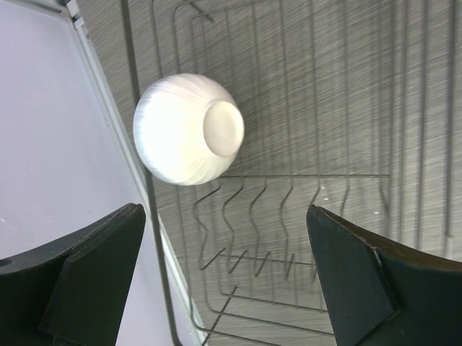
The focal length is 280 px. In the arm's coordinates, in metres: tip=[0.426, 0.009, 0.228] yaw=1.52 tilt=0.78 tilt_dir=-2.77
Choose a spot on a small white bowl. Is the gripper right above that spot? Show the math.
Small white bowl: pixel (188, 122)
Going straight down, the gripper lands at: (292, 160)
Error right in the picture ≈ -0.071 m
Error up in the picture ≈ 0.044 m
Picture right, in the arm's axes = (cos(yaw), sin(yaw)) = (cos(1.52), sin(1.52)) = (0.051, 0.999)
Picture up, in the arm's axes = (-sin(yaw), cos(yaw)) = (-0.999, 0.051)
Move = error right × picture right + error up × picture up = -0.071 × (0.051, 0.999) + 0.044 × (-0.999, 0.051) = (-0.048, -0.069) m
New position = tip + move = (0.426, 0.009) + (-0.048, -0.069) = (0.378, -0.060) m
Distance to move = √((-0.048)² + (-0.069)²) = 0.084 m
Lined up (within 0.02 m)? 0.084 ≥ 0.02, so no
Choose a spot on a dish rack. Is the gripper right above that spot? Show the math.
Dish rack: pixel (345, 90)
Going straight down, the gripper lands at: (292, 160)
Error right in the picture ≈ 0.054 m
Error up in the picture ≈ 0.079 m
Picture right, in the arm's axes = (cos(yaw), sin(yaw)) = (cos(1.52), sin(1.52)) = (0.051, 0.999)
Picture up, in the arm's axes = (-sin(yaw), cos(yaw)) = (-0.999, 0.051)
Move = error right × picture right + error up × picture up = 0.054 × (0.051, 0.999) + 0.079 × (-0.999, 0.051) = (-0.076, 0.058) m
New position = tip + move = (0.426, 0.009) + (-0.076, 0.058) = (0.350, 0.067) m
Distance to move = √((-0.076)² + 0.058²) = 0.096 m
Lined up (within 0.02 m)? 0.096 ≥ 0.02, so no
